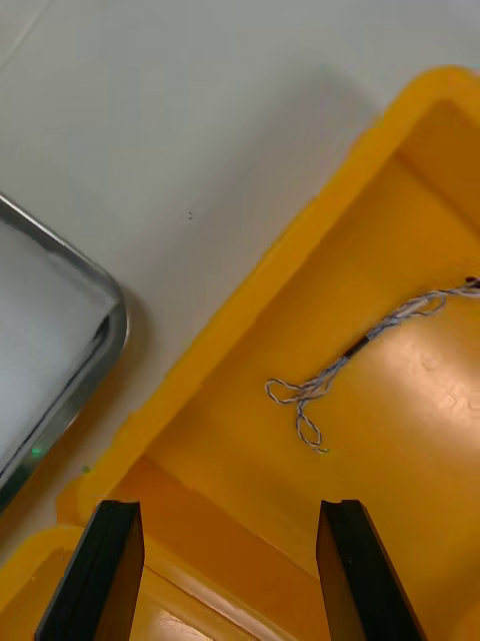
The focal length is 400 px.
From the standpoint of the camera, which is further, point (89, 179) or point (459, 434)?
point (459, 434)

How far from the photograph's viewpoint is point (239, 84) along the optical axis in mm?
246

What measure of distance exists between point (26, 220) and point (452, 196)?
0.860 feet

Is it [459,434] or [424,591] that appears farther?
[424,591]

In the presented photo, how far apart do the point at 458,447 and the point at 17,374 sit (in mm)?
318

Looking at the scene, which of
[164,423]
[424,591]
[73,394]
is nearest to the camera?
[164,423]

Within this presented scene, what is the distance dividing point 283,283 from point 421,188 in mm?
138

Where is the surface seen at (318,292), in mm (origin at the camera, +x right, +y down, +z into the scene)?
(59, -18, 268)

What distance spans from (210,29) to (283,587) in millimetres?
364

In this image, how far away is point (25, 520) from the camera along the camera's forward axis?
281mm

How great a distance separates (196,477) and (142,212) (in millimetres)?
187

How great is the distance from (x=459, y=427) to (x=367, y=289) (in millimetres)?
127

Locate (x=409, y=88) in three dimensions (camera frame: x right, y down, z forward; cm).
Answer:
(8.5, -11.1, 18.7)

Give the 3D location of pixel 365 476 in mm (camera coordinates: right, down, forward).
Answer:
(100, 116, 292)

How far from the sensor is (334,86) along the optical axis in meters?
0.25

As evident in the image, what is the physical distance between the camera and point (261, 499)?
11.37 inches

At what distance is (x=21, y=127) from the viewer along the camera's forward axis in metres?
0.24

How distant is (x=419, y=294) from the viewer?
0.896 feet

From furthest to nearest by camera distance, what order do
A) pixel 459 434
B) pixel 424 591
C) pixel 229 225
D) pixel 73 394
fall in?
pixel 424 591
pixel 459 434
pixel 229 225
pixel 73 394

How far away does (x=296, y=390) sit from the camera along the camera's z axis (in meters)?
0.28

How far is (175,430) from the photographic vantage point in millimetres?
276

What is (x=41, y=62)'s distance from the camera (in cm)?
23.6
